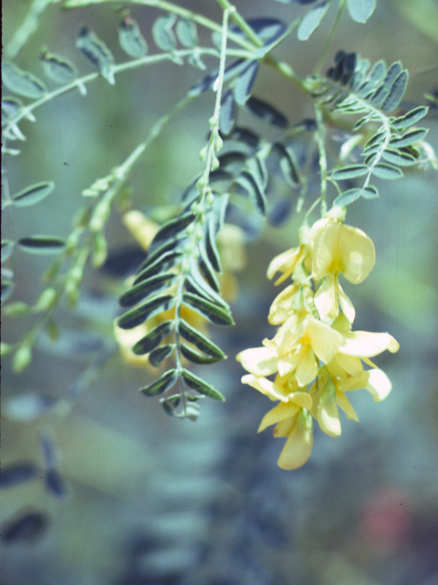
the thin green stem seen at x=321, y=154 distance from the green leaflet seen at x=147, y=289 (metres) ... 0.049
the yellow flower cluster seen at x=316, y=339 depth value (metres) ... 0.136
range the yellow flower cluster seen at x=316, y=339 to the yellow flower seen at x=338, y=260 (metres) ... 0.018
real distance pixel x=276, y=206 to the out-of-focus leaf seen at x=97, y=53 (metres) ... 0.081
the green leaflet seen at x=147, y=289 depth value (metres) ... 0.159
